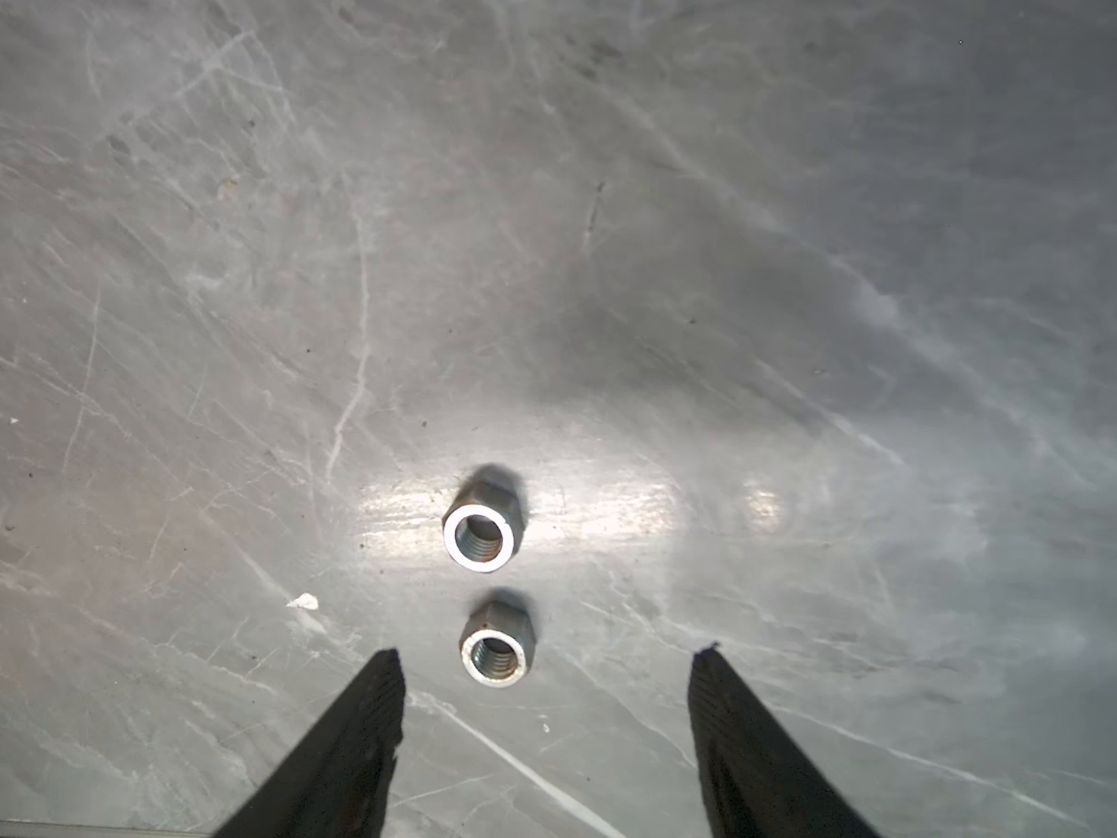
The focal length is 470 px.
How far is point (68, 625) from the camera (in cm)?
20.4
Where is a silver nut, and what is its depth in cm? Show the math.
Pixel: (498, 644)
Opposite edges: (462, 633), (533, 657)
Size in the image = √((533 − 462)² + (657 − 633)²) = 75 px
True size ≈ 2.6 cm
Depth = focal length × true size / size in the image = 470 × 2.6 / 75 = 16.3 cm
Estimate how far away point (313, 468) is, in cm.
16.8
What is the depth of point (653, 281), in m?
0.136
